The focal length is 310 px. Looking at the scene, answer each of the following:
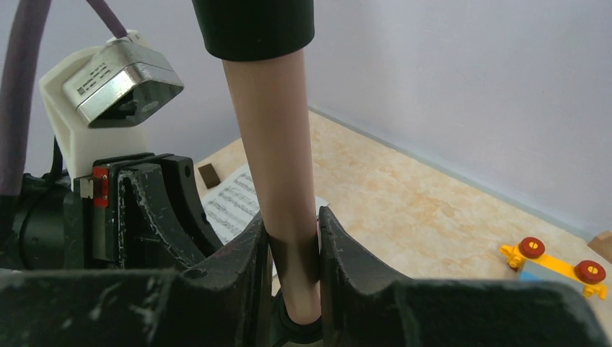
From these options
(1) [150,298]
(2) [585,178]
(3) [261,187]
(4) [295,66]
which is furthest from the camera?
(2) [585,178]

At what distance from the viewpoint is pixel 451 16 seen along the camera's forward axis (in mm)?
487

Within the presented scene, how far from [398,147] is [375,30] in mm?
251

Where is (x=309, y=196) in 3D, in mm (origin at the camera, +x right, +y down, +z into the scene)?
(1, 7, 105)

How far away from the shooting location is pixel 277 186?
0.319ft

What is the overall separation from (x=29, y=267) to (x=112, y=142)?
0.263 ft

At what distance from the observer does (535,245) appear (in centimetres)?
41.0

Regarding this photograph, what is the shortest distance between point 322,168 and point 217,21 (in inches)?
22.84

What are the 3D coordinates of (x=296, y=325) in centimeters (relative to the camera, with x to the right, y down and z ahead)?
(-0.5, 7.3, 15.1)

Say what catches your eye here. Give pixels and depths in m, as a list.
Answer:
- hub (291, 231): 0.110 m
- yellow toy car (556, 264): 0.404 m

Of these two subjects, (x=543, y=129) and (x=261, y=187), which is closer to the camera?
(x=261, y=187)

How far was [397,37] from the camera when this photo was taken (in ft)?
1.88

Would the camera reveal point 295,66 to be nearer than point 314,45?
Yes

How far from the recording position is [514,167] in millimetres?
539

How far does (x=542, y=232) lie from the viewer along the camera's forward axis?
49.6 cm

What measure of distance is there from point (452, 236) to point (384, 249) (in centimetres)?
11.5

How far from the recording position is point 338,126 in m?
0.75

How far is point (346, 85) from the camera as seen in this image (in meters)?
0.72
